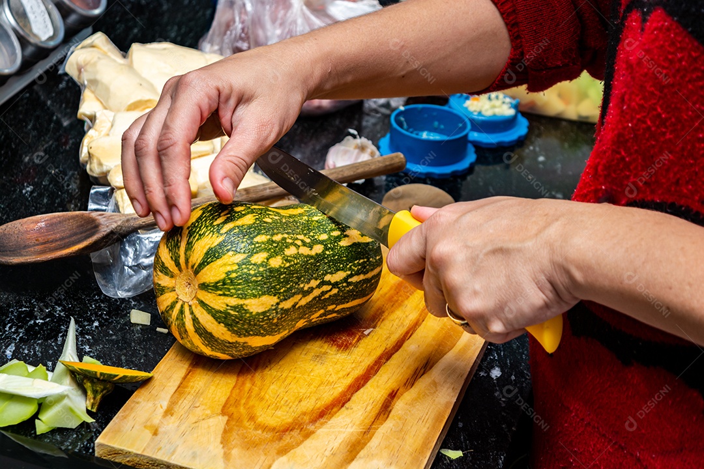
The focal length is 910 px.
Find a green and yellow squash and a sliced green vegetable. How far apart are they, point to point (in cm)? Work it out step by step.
Green and yellow squash: at (260, 276), depth ≈ 69.5 cm
Sliced green vegetable: at (71, 398), depth ≈ 68.5 cm
Difference across the image ≈ 16.8 cm
Depth difference = 69.5 − 68.5 = 1.0 cm
Straight-line distance = √(difference across the image² + depth difference²) = √(16.8² + 1.0²) = 16.8 cm
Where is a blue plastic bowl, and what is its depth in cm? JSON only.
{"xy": [430, 140], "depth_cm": 99.1}
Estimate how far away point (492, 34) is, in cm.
75.8
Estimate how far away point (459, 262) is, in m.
0.609
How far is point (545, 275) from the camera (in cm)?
58.1
